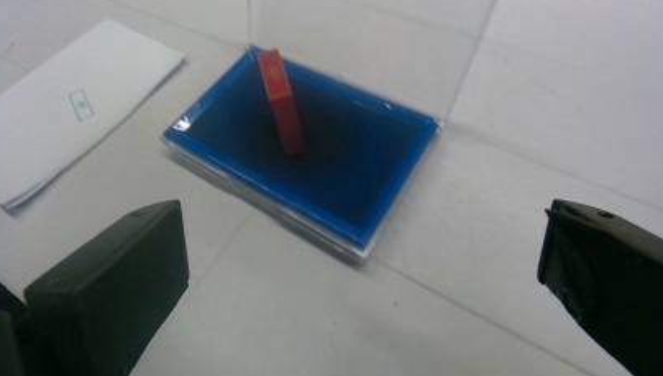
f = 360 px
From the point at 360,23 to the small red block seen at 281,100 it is 14.2 cm.
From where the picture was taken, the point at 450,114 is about 21.4 cm away.
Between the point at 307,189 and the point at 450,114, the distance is 10.1 cm.
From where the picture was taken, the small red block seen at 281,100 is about 15.4 cm away.
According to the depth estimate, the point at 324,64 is 24.3 cm from the camera.
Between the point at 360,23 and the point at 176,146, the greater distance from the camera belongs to the point at 360,23.
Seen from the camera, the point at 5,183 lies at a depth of 21.4 cm.
